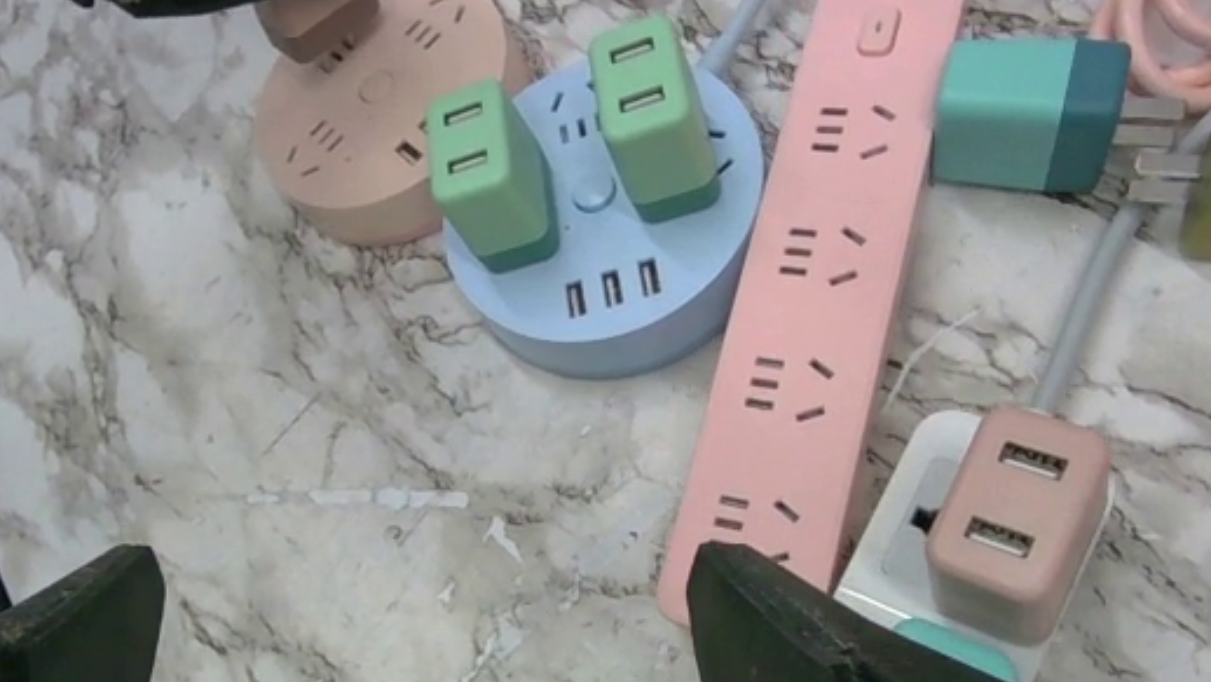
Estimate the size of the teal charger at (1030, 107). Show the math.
Real size ≈ 4.1 cm
Opposite edges: (1022, 191), (1038, 39)
Size in the image = √((1038 − 1022)² + (191 − 39)²) = 153 px
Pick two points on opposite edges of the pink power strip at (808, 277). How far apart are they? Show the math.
Real size ≈ 4.3 cm
Opposite edges: (747, 262), (897, 299)
Size in the image = √((897 − 747)² + (299 − 262)²) = 154 px
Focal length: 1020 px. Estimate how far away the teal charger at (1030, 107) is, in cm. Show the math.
Depth = focal length × real size ÷ size in the image = 1020 × 4.1 ÷ 153 = 27.3 cm
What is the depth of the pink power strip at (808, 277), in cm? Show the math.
Depth = focal length × real size ÷ size in the image = 1020 × 4.3 ÷ 154 = 28.5 cm
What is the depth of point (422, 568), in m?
0.343
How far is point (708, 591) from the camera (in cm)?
13.8
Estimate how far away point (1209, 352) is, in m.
0.271
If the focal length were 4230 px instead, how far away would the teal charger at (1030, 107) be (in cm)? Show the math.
Depth = focal length × real size ÷ size in the image = 4230 × 4.1 ÷ 153 = 113.4 cm
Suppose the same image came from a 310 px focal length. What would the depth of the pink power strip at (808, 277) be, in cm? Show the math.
Depth = focal length × real size ÷ size in the image = 310 × 4.3 ÷ 154 = 8.7 cm
